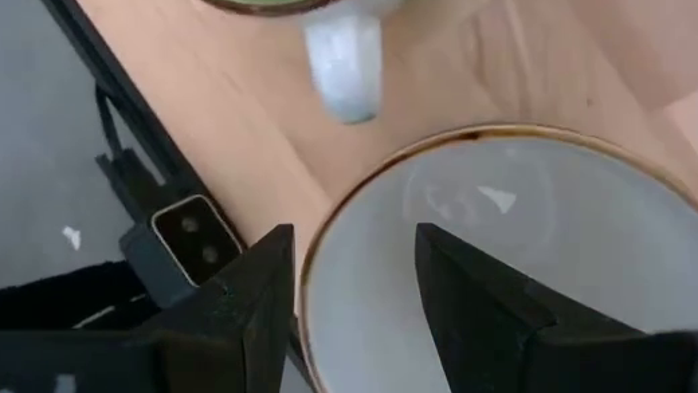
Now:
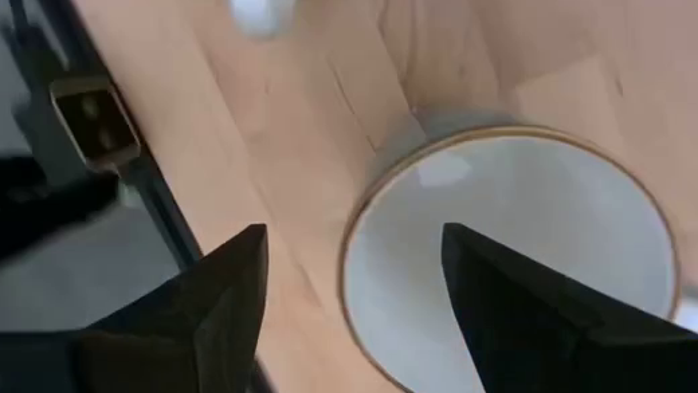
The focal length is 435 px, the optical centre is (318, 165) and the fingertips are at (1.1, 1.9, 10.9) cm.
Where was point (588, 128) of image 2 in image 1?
out of view
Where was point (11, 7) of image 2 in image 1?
[107, 140]
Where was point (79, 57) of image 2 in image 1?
[172, 170]
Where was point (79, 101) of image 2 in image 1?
[178, 218]
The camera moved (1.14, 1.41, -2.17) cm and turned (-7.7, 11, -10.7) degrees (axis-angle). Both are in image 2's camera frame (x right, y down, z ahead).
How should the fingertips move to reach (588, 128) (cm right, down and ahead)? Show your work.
Match in image 1: out of view, so can't triangulate
Depth by eye ≈ 21.8 cm
Right of the camera ≈ 13.7 cm
Down from the camera ≈ -1.9 cm
Offset = (right, down, depth) - fingertips = (13.7, -1.9, 21.8) - (1.1, 1.9, 10.9) = (12.6, -3.8, 10.9) cm
Between the fingers? no
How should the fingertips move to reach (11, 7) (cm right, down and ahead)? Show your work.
Match in image 1: (107, 140)
Lens distortion: small, but the shift is too small to rely on once the turn is undone
Depth by eye ≈ 22.7 cm
Right of the camera ≈ -16.2 cm
Down from the camera ≈ -8.4 cm
Offset = (right, down, depth) - fingertips = (-16.2, -8.4, 22.7) - (1.1, 1.9, 10.9) = (-17.3, -10.3, 11.8) cm
Between the fingers? no
